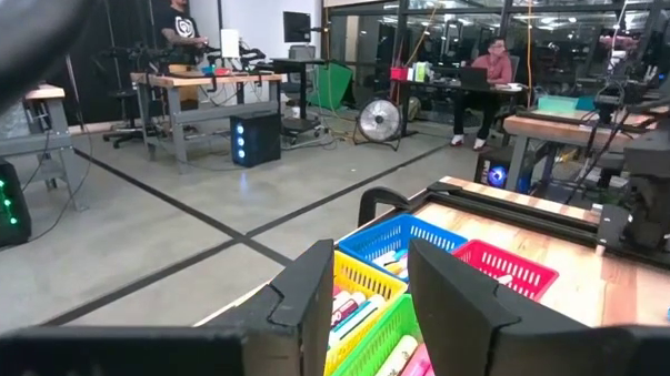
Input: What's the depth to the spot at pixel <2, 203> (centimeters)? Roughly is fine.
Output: 215
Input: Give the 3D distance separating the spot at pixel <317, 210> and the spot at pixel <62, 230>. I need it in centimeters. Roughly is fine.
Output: 173
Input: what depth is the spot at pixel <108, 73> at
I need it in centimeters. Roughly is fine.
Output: 422
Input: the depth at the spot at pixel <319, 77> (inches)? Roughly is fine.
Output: 224
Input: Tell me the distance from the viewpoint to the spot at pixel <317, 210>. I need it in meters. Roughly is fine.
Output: 2.83
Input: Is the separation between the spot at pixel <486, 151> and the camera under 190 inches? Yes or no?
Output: yes
